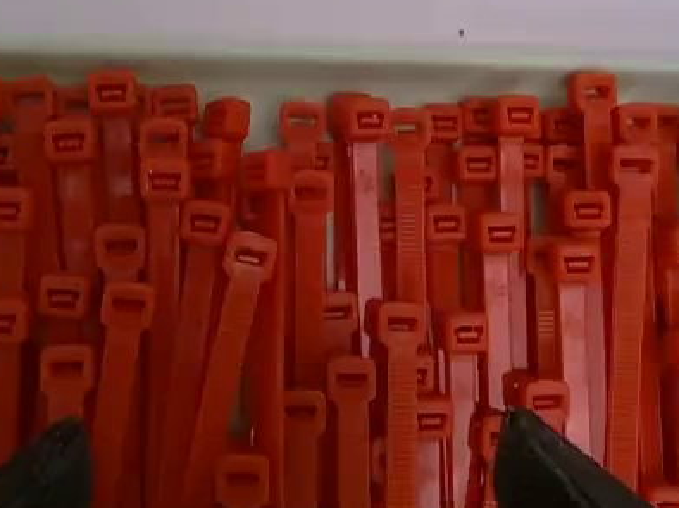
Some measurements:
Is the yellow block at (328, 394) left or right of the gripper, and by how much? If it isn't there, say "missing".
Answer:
missing
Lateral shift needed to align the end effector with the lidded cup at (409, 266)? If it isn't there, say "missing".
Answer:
missing
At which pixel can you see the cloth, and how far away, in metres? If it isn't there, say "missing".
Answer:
missing
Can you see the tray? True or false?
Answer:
True.
